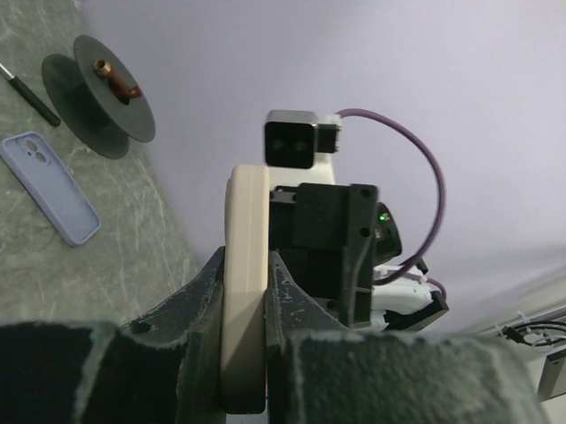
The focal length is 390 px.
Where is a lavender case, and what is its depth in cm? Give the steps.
Pixel: (24, 150)
Opposite edges: (13, 136), (89, 236)
Apparent size = sqrt((89 - 13)^2 + (236 - 136)^2) = 126 px
True size: about 15.3 cm
Distance from the camera = focal length * true size / apparent size = 390 * 15.3 / 126 = 47.4 cm
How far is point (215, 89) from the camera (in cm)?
82.8
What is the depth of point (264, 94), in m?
0.816
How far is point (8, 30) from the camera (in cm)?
56.0
